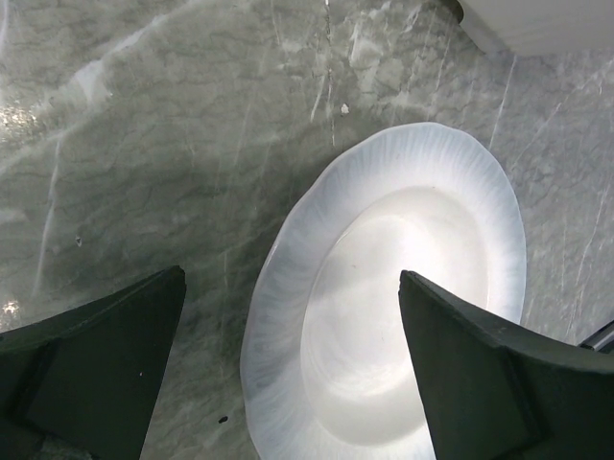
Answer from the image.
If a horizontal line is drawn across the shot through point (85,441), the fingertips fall above it.
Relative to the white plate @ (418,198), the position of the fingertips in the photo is lower.
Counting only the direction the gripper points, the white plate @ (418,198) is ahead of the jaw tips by 65 millimetres.
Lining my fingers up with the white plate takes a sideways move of 67 millimetres right.
